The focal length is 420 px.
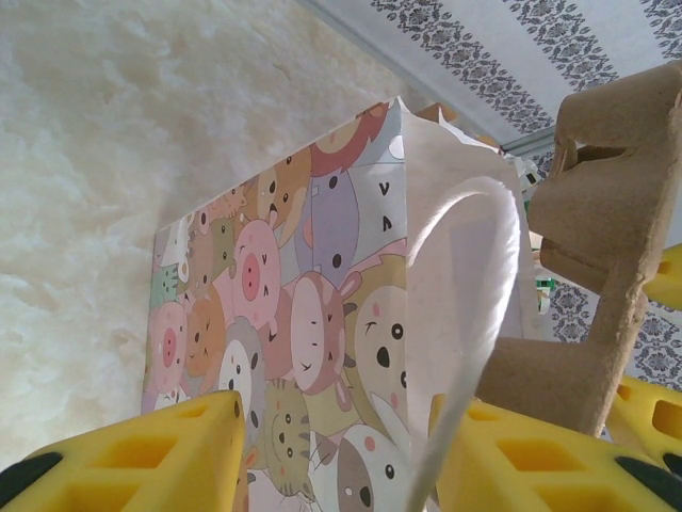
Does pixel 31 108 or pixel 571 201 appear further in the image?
pixel 31 108

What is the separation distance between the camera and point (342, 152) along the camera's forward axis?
188mm

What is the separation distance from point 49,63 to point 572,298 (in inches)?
35.14

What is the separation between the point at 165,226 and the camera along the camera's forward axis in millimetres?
372

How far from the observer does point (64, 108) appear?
33.2 cm

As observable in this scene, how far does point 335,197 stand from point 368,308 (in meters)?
0.06

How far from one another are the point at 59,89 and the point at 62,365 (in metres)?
0.22

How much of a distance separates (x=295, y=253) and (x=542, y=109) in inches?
32.50

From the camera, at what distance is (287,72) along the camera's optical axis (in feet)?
1.67

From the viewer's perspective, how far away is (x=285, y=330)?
198 millimetres

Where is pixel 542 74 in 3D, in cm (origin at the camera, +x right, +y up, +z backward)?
(37.0, 32.8, -73.4)

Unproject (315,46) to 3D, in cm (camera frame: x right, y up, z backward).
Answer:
(-2.4, 28.2, -55.3)

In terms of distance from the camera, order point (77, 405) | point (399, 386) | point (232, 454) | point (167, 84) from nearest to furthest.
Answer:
point (232, 454)
point (399, 386)
point (77, 405)
point (167, 84)

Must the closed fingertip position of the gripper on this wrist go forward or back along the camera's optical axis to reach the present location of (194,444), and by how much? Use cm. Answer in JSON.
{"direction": "back", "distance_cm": 2.7}

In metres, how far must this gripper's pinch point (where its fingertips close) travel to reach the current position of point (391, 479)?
0.06

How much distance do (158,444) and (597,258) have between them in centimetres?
14.4

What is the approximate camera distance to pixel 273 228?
0.727ft

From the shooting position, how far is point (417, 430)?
13.1 cm

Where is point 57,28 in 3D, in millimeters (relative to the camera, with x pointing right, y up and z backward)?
(-226, 189, -338)

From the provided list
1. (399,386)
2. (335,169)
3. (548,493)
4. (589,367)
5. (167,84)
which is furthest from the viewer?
(167,84)

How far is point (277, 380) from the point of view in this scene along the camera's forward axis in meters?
0.20

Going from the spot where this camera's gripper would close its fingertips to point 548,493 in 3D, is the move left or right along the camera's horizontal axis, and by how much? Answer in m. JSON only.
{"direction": "right", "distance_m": 0.029}

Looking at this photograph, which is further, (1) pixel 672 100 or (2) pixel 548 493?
(1) pixel 672 100

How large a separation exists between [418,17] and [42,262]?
588 millimetres

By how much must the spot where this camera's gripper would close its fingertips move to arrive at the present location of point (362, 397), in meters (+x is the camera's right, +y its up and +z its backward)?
(0.010, -0.015, -0.057)

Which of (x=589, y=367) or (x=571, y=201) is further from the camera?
(x=571, y=201)

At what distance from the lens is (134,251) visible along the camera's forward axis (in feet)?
1.15
